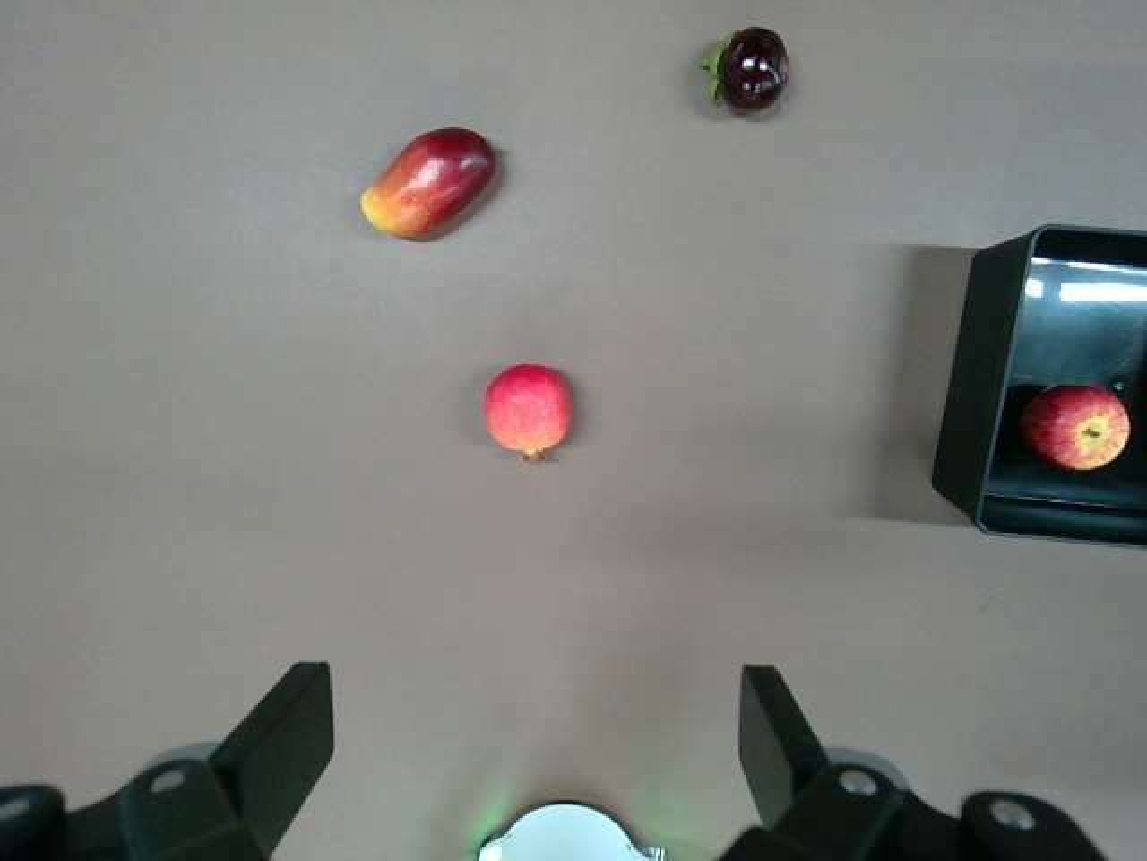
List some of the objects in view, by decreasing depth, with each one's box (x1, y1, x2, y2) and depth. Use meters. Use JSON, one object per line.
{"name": "black plastic bin", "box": [932, 224, 1147, 547], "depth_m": 0.617}
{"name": "red apple", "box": [484, 364, 572, 463], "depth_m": 0.591}
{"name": "red apple", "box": [1020, 384, 1131, 470], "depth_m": 0.573}
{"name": "red apple", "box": [360, 127, 496, 239], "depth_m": 0.572}

